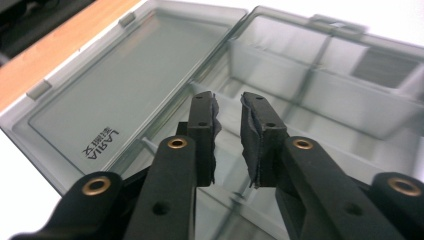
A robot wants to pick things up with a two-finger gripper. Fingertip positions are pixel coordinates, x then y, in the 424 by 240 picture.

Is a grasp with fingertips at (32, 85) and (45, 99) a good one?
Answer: Yes

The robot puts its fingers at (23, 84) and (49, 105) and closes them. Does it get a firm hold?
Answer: Yes

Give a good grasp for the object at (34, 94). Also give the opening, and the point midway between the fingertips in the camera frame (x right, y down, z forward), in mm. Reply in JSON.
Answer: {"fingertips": [[35, 83], [46, 99]], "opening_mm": 30, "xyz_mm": [-166, -28, 209]}

